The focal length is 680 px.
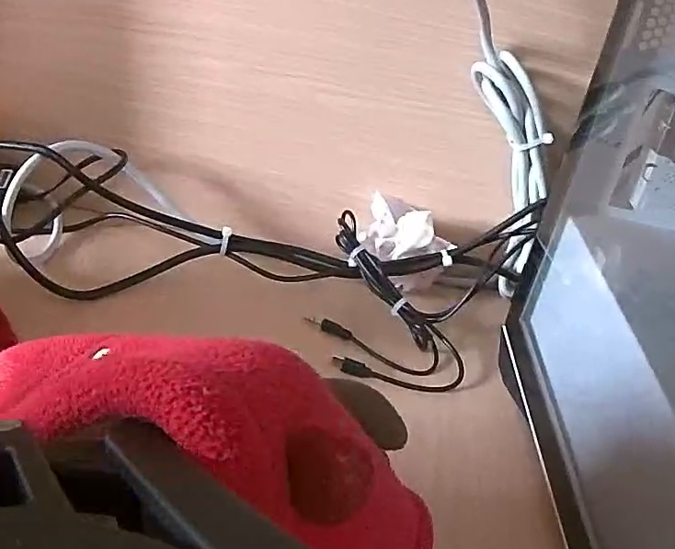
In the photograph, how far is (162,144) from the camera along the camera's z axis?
19.39 inches

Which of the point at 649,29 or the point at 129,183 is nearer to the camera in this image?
the point at 649,29

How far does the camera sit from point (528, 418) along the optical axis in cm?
40.7

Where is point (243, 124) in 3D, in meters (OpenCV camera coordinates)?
(-0.068, -0.103, 0.481)

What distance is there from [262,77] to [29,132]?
0.628ft

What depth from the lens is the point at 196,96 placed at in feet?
1.55

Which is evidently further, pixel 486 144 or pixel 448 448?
pixel 486 144

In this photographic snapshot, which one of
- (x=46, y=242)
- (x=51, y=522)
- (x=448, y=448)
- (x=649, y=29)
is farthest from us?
(x=46, y=242)

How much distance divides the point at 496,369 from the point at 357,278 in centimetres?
11.7

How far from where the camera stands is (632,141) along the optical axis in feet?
1.09

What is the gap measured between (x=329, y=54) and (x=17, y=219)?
25.9 cm

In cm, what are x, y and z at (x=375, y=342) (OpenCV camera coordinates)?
(2.5, 4.5, 46.5)

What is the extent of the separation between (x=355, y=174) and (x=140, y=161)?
16.1 centimetres

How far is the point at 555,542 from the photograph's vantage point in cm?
34.2

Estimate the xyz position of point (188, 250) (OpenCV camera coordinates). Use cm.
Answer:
(-10.9, -1.6, 49.8)

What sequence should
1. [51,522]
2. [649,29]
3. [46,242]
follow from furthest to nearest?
[46,242] > [649,29] > [51,522]

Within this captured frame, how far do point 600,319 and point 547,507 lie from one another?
0.11m

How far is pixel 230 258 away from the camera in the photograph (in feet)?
1.65

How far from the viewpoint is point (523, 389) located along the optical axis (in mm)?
414

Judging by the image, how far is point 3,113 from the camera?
0.48 metres

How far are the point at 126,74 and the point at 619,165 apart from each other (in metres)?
0.34

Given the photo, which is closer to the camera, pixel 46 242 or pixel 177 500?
pixel 177 500

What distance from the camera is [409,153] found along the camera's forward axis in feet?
1.59
